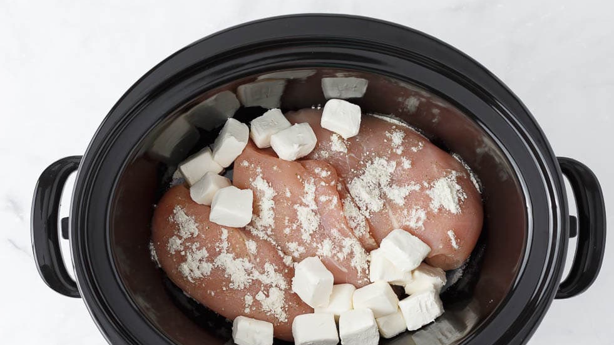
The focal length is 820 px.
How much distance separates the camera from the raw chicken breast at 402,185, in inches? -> 24.9 inches
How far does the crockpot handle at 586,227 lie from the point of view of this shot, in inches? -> 23.3 inches
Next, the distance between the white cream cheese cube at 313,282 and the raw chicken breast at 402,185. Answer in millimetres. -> 105 millimetres
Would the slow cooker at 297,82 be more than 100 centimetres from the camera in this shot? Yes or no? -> No
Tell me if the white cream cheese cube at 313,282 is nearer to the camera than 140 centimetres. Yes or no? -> Yes
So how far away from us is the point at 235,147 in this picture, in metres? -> 0.624 metres
